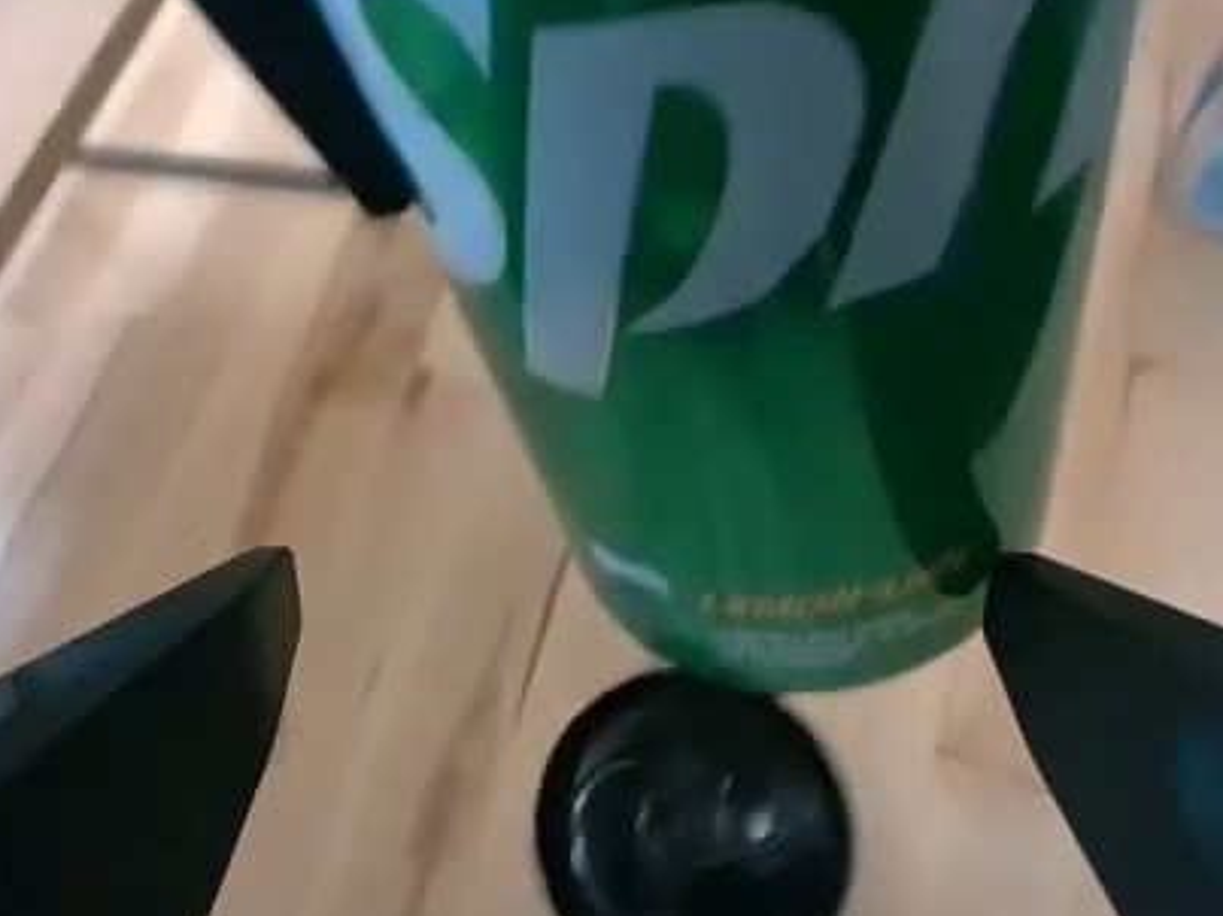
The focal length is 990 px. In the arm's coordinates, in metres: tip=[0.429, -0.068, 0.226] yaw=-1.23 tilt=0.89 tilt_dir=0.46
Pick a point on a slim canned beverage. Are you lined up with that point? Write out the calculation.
Slim canned beverage: pixel (745, 365)
Where the gripper would land if lowered straight down: (645, 593)
Error right in the picture: about 0.011 m
Error up in the picture: about 0.000 m
Picture right, in the arm's axes = (cos(yaw), sin(yaw)) = (cos(-1.23), sin(-1.23)) = (0.334, -0.942)
Picture up, in the arm's axes = (-sin(yaw), cos(yaw)) = (0.942, 0.334)
Move = error right * picture right + error up * picture up = 0.011 * (0.334, -0.942) + 0.000 * (0.942, 0.334) = (0.004, -0.010) m
Target = tip + move = (0.429, -0.068) + (0.004, -0.010) = (0.433, -0.078) m
Distance to move = sqrt(0.004^2 + (-0.010)^2) = 0.011 m
Lined up (within 0.02 m)? 0.011 < 0.02, so yes
